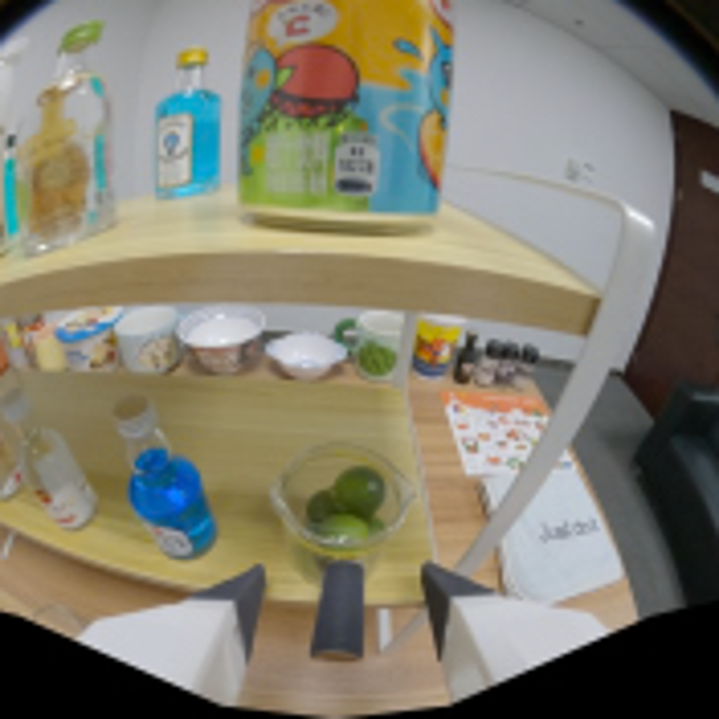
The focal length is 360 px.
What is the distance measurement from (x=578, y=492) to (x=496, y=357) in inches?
10.88

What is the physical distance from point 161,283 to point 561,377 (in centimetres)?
260.7

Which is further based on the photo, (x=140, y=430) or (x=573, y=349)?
(x=573, y=349)

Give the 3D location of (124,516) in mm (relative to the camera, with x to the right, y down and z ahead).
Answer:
(-147, 96, 172)

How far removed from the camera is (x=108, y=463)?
20.6cm

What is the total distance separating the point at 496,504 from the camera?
0.379m

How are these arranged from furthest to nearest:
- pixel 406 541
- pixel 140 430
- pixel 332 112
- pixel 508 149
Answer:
pixel 508 149
pixel 406 541
pixel 140 430
pixel 332 112

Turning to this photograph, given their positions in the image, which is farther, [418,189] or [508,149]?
[508,149]

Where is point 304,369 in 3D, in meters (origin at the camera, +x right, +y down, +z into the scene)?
(-0.086, 0.015, 0.552)

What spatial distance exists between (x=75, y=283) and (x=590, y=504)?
54.9 centimetres

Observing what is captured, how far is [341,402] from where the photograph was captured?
29.7cm

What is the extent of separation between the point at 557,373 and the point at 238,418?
2497 mm

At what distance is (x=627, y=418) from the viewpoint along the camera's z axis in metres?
1.861

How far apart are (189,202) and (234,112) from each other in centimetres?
184.6

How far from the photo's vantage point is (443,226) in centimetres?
10.6

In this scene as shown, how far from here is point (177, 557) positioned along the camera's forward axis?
0.504ft

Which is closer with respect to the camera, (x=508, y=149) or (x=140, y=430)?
(x=140, y=430)

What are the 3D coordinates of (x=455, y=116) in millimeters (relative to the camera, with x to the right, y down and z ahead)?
(515, -1279, 1472)

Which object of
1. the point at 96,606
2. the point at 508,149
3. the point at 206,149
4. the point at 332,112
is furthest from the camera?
the point at 508,149

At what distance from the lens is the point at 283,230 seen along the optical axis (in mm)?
77

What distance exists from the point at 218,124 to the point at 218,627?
22.5 centimetres

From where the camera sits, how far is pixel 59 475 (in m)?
0.137

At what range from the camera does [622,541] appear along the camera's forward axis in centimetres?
106.8
